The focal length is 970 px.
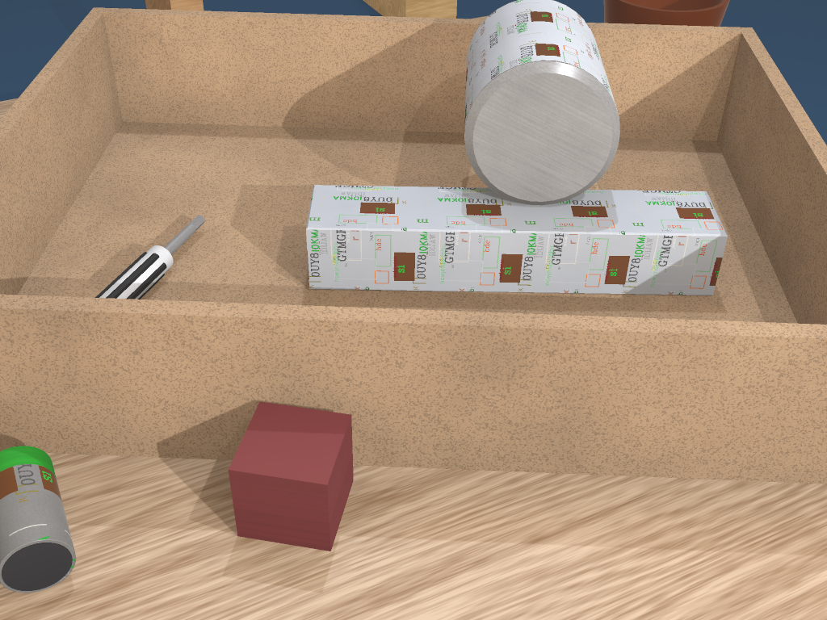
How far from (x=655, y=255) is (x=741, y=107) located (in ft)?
0.51

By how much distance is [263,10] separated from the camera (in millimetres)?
3093

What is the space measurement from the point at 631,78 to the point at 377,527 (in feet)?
1.16

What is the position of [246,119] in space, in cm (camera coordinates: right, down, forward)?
(-10.7, -12.3, 62.7)

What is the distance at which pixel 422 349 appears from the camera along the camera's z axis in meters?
0.36

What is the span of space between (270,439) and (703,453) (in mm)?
170

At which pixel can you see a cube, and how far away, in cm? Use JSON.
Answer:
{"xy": [292, 475], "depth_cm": 34.5}

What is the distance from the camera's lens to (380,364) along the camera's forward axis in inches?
14.37

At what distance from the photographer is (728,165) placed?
0.60 meters

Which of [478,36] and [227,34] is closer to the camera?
[478,36]

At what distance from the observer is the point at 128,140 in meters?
0.61

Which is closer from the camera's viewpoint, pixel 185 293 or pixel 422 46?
pixel 185 293

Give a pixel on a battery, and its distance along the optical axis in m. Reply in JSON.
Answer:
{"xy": [31, 522], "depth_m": 0.339}

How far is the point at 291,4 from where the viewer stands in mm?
3142

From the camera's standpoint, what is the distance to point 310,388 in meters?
0.37

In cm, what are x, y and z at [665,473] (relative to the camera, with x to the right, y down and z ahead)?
(10.2, 6.6, 39.4)

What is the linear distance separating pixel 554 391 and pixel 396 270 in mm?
137

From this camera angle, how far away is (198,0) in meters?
1.80

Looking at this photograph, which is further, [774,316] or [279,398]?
[774,316]
